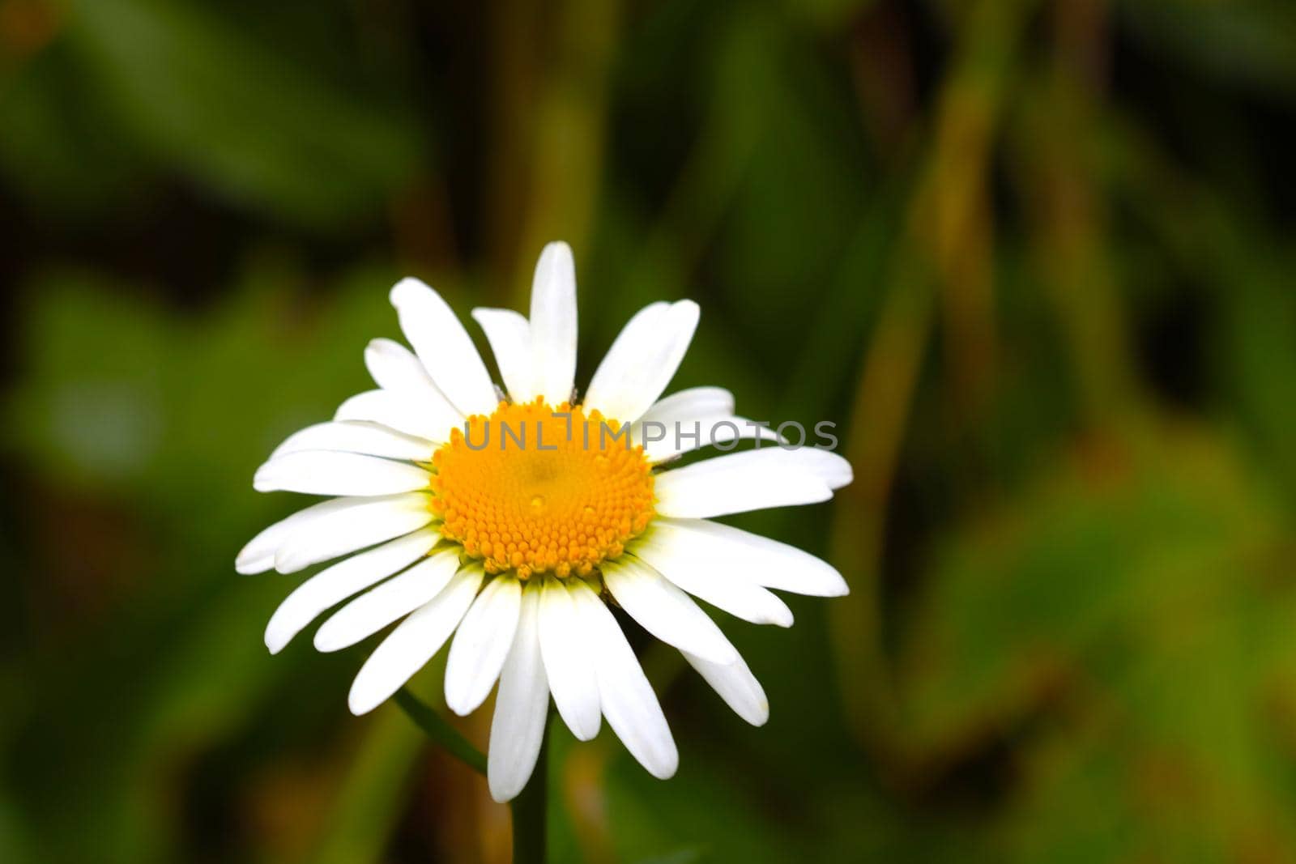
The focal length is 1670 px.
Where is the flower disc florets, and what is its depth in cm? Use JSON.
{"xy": [541, 490], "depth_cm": 13.4}
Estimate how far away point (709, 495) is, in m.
0.136
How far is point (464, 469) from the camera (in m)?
0.135
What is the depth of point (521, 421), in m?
0.140
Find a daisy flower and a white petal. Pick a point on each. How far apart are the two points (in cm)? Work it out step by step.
Daisy flower: at (537, 522), depth ≈ 13.0 cm
White petal: at (520, 706), depth ≈ 12.0 cm
Offset across the image ≈ 1.3 cm
Depth offset = 13.0 - 12.0 = 1.0 cm
Distance = sqrt(offset across the image^2 + depth offset^2) = sqrt(1.3^2 + 1.0^2) = 1.6 cm
